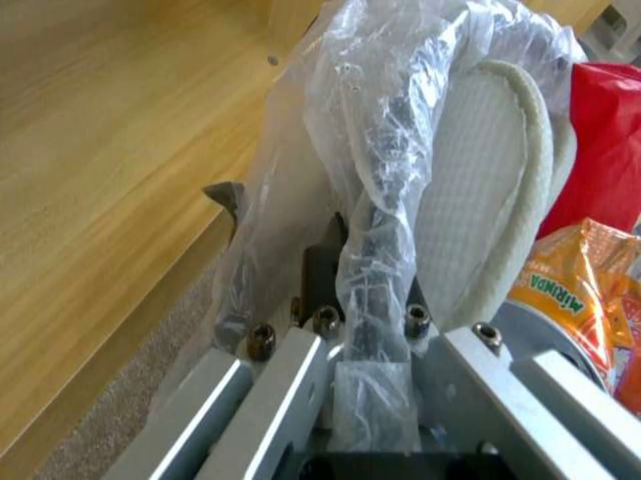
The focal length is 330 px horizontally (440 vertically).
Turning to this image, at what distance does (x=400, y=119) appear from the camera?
11.7 cm

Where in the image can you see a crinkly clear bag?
(374, 167)

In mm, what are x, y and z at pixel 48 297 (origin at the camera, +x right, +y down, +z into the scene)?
(-183, 28, 217)

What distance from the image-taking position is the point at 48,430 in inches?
8.76

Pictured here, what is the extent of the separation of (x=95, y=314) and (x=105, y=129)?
12.7cm

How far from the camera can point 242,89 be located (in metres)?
0.362

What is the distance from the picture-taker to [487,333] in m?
0.098

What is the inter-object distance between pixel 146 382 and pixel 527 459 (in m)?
0.320

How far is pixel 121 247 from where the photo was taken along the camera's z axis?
24.7cm

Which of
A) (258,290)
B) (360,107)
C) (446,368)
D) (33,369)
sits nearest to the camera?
(446,368)

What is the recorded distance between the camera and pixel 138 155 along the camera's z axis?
11.09 inches

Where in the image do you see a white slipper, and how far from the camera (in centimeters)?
[481,187], 14.1 centimeters

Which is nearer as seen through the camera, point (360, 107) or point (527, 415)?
point (527, 415)

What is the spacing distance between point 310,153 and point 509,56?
102 millimetres

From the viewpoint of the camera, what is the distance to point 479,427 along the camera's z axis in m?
0.078

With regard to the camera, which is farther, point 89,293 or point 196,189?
point 196,189

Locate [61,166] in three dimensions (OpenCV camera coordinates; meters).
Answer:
(-0.202, -0.045, 0.252)

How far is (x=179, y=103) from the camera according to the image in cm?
32.0

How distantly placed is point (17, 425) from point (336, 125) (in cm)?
22.6
